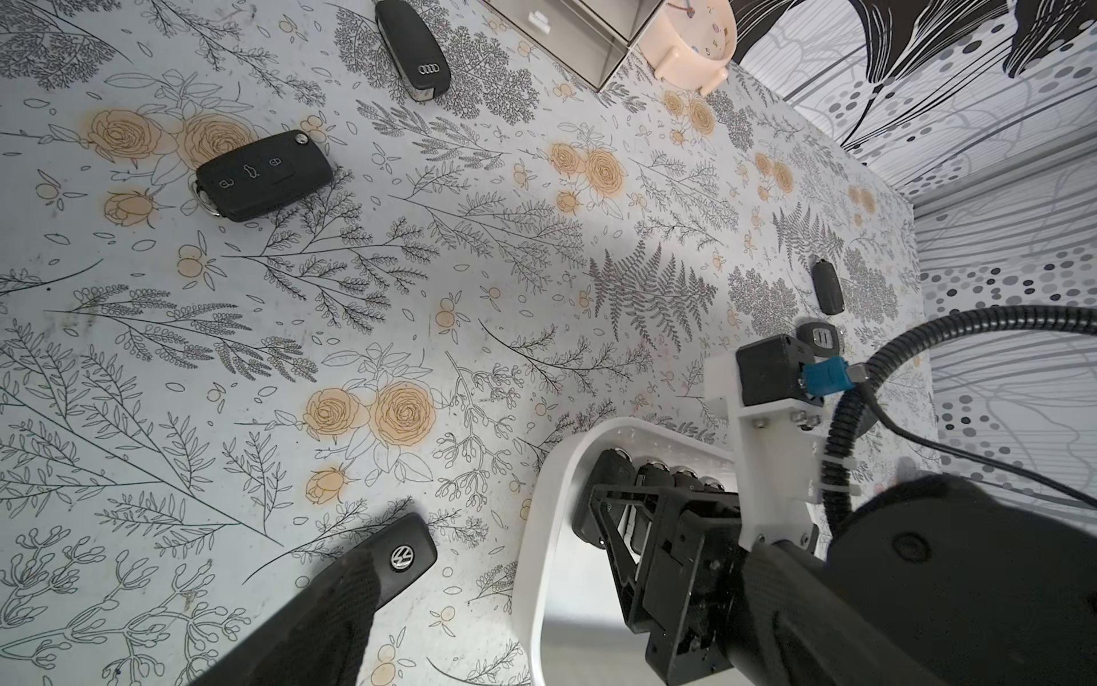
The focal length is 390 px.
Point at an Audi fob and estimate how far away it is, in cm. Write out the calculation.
Location: (405, 34)
Endpoints: (391, 56), (434, 36)
Size in the image = sqrt((434 - 391)^2 + (56 - 36)^2) = 47 px
Physical size: about 3.5 cm
Distance = focal length * physical size / size in the image = 390 * 3.5 / 47 = 29.0 cm
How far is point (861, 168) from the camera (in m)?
0.61
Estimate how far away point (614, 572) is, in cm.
21.1
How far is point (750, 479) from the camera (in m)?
0.18
